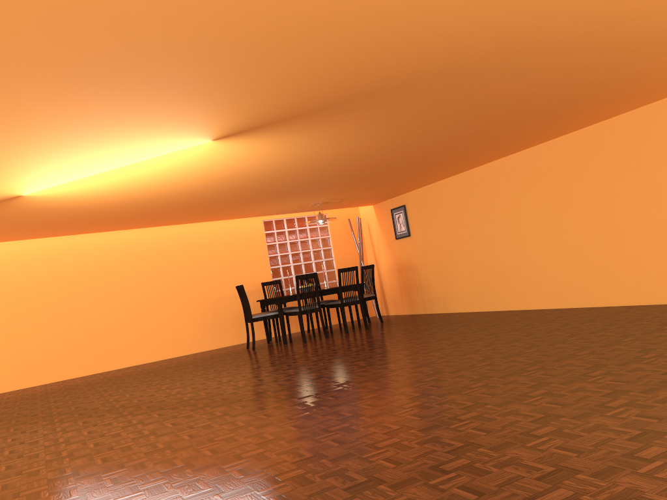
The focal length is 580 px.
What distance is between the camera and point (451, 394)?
2942 millimetres

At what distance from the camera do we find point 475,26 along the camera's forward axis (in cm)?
265

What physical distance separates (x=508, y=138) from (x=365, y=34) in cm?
323

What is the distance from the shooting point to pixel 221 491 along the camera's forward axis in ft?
6.71

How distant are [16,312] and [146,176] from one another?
3.61 meters

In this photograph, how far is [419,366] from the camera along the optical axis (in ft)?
12.8

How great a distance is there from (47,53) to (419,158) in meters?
3.96

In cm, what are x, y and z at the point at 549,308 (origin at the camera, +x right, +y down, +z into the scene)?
(229, 62, 613)

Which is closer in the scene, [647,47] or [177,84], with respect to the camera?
[177,84]

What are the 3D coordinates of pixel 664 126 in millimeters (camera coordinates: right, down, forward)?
(2766, -1031, 4824)

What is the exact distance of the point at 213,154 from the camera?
4.19 meters

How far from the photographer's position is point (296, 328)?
8552 millimetres

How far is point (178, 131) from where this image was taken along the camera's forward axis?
3.51m

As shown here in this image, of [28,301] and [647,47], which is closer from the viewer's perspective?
[647,47]

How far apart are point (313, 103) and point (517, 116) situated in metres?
1.97

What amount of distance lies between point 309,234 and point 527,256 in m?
3.57

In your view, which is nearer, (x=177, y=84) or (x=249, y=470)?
(x=249, y=470)

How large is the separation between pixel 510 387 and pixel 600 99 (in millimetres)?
2709

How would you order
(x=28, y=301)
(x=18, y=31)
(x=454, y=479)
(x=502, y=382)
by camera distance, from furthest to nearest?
(x=28, y=301) > (x=502, y=382) > (x=18, y=31) > (x=454, y=479)

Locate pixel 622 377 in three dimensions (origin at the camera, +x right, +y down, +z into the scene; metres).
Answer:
(1.36, 0.60, 2.71)

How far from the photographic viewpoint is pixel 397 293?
864 centimetres

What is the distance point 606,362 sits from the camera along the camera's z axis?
3100mm

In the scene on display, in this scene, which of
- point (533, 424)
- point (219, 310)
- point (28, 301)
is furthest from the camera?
point (219, 310)
